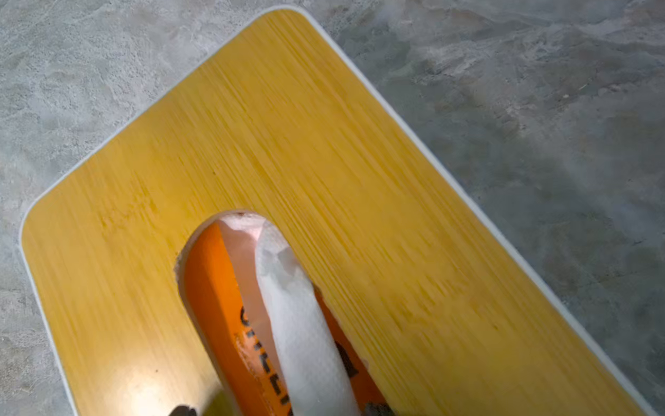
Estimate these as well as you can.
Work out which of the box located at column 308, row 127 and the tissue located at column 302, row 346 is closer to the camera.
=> The tissue.
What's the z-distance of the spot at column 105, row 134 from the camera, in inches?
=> About 9.1 in.
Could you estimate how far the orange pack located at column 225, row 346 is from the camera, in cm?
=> About 9.9 cm.
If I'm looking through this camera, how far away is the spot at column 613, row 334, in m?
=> About 0.173 m.
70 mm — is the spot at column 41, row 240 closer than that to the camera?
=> No.
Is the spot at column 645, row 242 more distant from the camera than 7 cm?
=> Yes.
